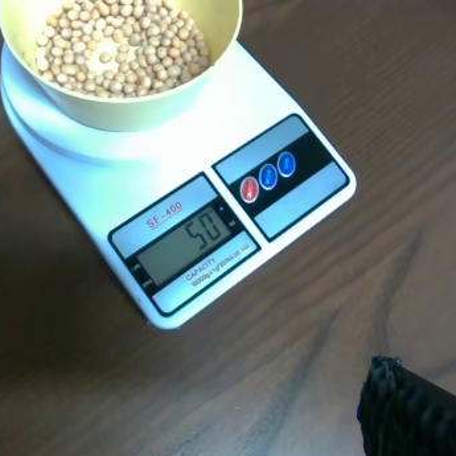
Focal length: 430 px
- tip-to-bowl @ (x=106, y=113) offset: 0.028 metres left; 0.034 metres up; 0.148 metres forward
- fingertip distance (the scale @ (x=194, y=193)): 0.162 metres
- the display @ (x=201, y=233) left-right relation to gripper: right
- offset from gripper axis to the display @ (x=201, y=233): 0.021 metres right; 0.031 metres down
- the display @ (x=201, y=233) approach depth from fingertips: 0.145 metres
